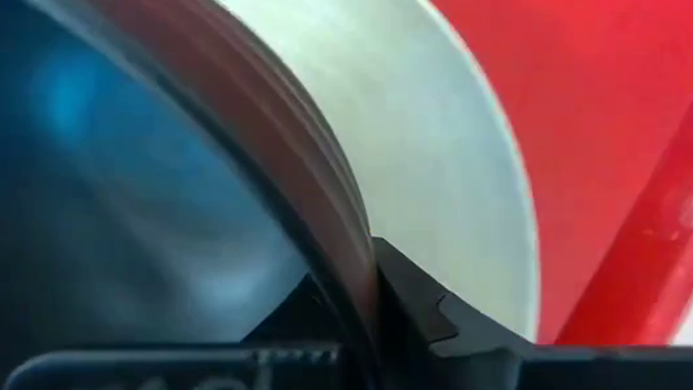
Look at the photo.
> Check whether the distance from the camera to the point at (339, 45) exceeds 10 centimetres. (Y/N)
Y
> Tell me: the point at (634, 231) or the point at (106, 292), which is nearer the camera? Reply in plain English.
Looks like the point at (106, 292).
> Estimate the distance between the camera and the point at (336, 350). Use cm. Reply in plain English.
About 3.6 centimetres.
> How far away does the point at (530, 317) sit from the point where this was shot (cm)? Reply in plain English.
Its depth is about 15.7 centimetres.
> The point at (384, 88) is less than 7 centimetres from camera, true? (Y/N)
N
> Quick one: depth of the point at (499, 91) (cm)? Reply in plain English.
The camera is 17.8 centimetres from the point at (499, 91).
